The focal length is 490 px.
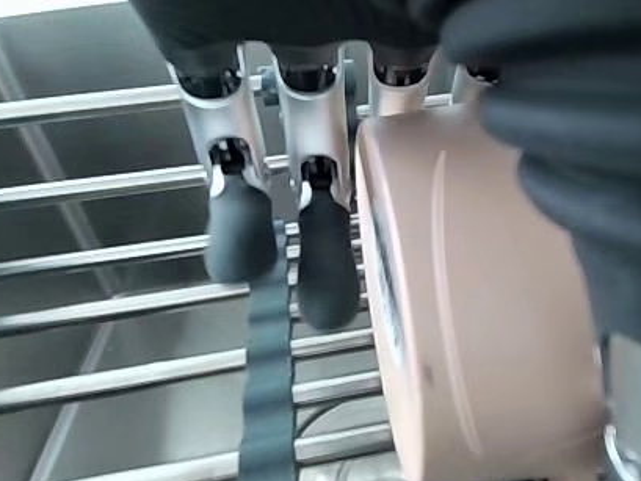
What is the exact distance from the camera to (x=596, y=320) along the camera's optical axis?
0.070m

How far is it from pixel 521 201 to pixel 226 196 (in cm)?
7.4

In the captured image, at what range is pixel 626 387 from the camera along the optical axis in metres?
0.063

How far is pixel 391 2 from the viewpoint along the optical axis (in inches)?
2.61

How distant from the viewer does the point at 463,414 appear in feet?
0.272

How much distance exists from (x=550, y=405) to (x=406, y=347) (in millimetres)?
26

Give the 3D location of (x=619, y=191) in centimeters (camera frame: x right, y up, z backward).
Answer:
(3.8, 0.6, -5.8)

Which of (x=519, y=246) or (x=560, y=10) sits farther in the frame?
(x=519, y=246)

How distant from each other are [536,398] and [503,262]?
0.079 feet

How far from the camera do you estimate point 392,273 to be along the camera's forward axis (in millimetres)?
91

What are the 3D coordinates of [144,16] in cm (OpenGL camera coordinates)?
(-2.8, 3.7, -8.5)

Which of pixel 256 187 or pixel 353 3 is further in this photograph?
pixel 256 187

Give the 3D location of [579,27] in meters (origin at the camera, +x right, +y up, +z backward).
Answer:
(0.028, 0.023, -0.050)

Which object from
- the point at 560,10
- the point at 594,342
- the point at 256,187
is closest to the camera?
the point at 560,10

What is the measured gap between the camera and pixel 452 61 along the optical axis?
67 millimetres

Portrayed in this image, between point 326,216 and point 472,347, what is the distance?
0.074 metres

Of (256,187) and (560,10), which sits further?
(256,187)

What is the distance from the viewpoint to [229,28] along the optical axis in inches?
3.33

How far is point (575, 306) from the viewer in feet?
0.265

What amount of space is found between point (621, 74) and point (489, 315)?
0.148ft

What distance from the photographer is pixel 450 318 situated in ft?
0.274

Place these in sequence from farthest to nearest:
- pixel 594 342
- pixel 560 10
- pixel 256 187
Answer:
pixel 256 187 → pixel 594 342 → pixel 560 10
